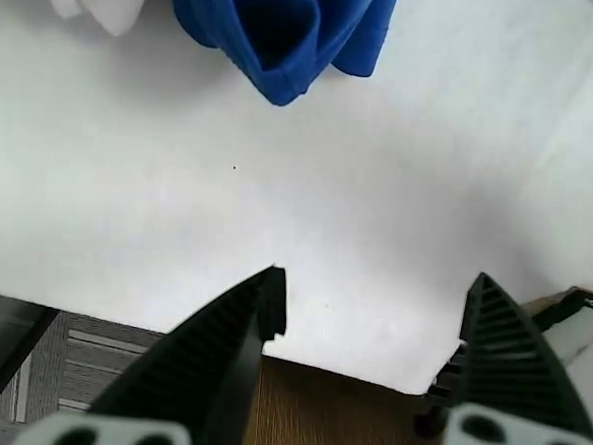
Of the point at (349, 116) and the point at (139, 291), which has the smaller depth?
point at (349, 116)

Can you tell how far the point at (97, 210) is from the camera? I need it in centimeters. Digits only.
19.4

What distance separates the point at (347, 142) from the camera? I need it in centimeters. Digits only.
18.4

